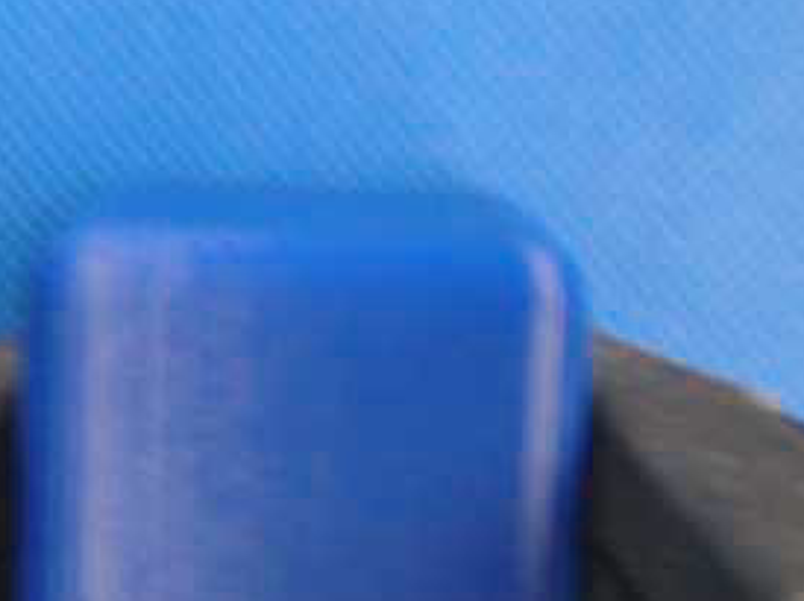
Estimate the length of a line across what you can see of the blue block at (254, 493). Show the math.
Physical span ~ 3.8 cm
Opposite edges: (19, 487), (577, 502)
Apparent span = sqrt((577 - 19)**2 + (502 - 487)**2) = 558 px
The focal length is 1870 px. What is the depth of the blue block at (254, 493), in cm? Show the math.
Depth = focal length * physical span / apparent span = 1870 * 3.8 / 558 = 12.7 cm
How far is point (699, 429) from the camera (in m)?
0.126
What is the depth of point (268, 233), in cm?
12.6
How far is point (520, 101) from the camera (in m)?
0.159
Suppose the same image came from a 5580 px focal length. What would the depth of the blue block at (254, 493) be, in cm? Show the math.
Depth = focal length * physical span / apparent span = 5580 * 3.8 / 558 = 38.0 cm
